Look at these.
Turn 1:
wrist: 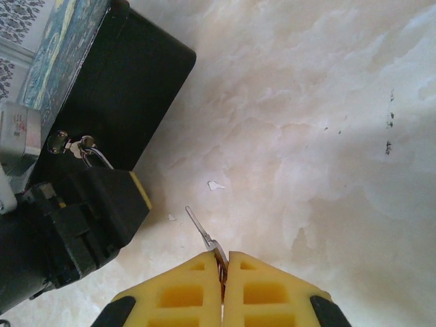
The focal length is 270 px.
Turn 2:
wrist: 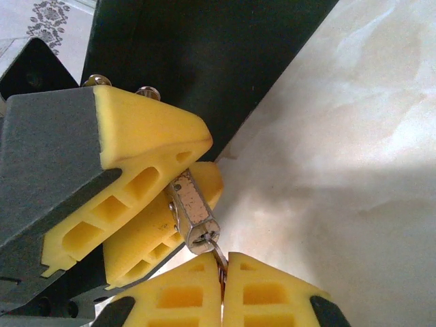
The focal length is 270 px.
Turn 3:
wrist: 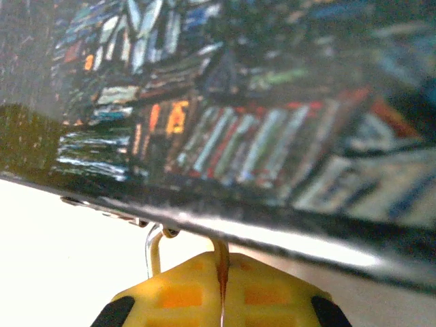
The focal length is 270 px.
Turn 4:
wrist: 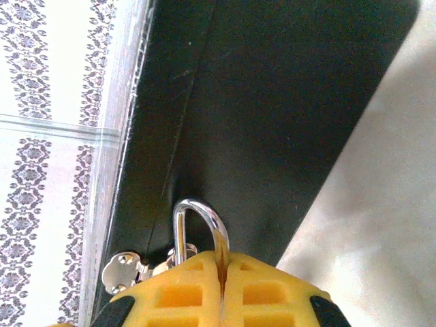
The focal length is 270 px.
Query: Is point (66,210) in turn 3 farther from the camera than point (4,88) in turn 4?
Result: Nope
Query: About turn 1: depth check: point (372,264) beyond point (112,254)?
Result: Nope
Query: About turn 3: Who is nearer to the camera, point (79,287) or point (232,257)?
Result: Point (232,257)
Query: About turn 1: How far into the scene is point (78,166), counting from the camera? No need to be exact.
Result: 9 inches
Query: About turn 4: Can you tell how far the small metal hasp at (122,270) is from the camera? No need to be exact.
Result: 4 inches
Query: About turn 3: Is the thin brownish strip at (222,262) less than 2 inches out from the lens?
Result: Nope
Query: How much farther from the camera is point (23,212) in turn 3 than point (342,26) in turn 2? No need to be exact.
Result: 6 inches
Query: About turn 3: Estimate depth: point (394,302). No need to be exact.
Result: 3 inches
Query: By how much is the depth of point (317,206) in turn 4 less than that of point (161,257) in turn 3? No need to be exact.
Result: 1 inch
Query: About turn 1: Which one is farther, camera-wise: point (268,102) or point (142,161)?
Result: Point (142,161)
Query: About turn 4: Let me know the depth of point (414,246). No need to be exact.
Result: 3 inches
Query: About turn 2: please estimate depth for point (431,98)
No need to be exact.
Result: 3 inches
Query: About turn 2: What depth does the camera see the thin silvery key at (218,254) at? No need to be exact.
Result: 3 inches
